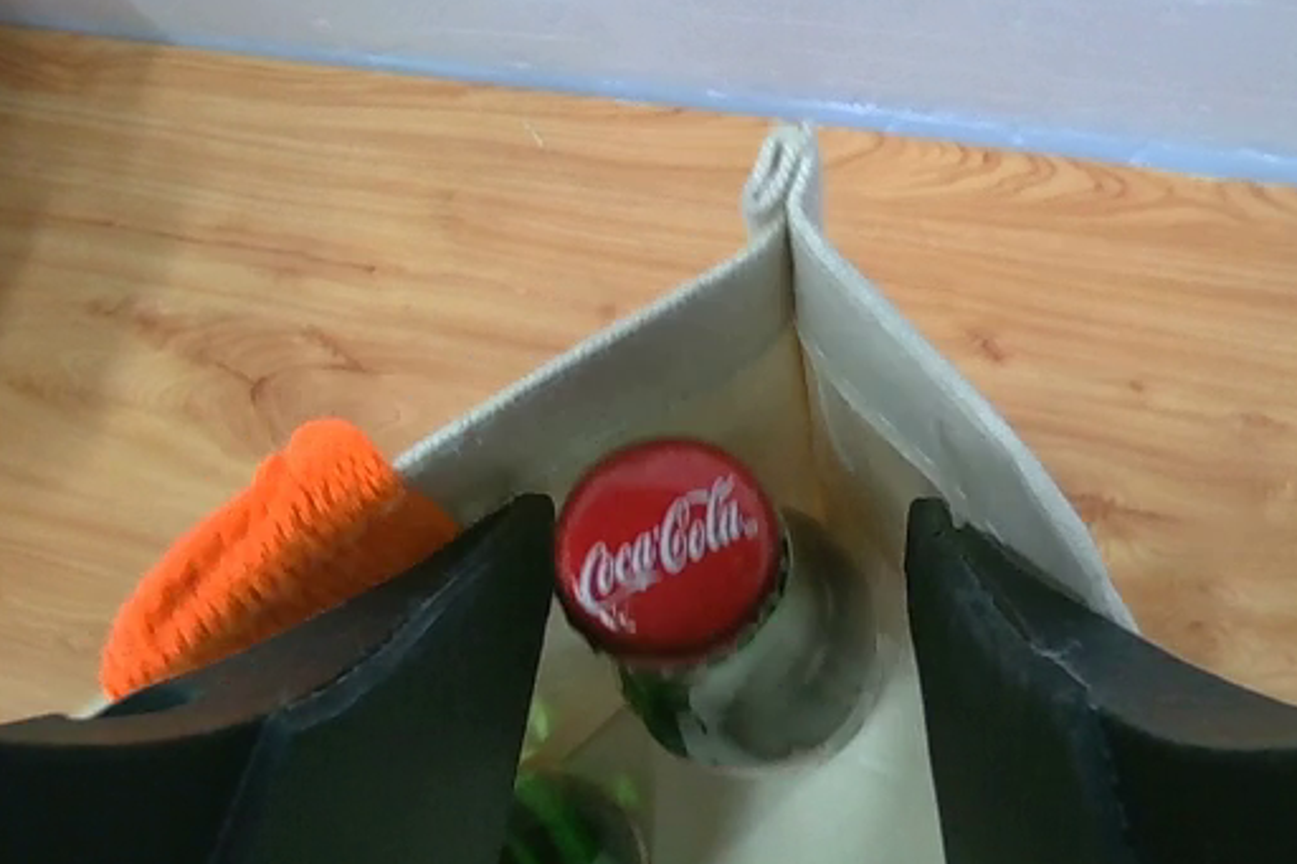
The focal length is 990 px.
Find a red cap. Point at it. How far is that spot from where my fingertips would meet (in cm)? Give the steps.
Where the fingertips would meet: at (727, 523), depth ≈ 14.9 cm
Red cap: at (667, 540), depth ≈ 11.7 cm
Ahead = object depth - fingertip depth = 11.7 - 14.9 = -3.2 cm
Right of the fingertips ≈ -0.6 cm
Down from the fingertips ≈ -0.2 cm
Straight-line distance = √(ahead² + right² + down²) = √((-3.2)² + (-0.6)² + (-0.2)²) = 3.3 cm
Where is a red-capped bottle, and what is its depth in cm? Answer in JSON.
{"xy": [723, 601], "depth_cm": 11.5}
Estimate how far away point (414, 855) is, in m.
0.092
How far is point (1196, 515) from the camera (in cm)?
35.2
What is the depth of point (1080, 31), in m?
0.347
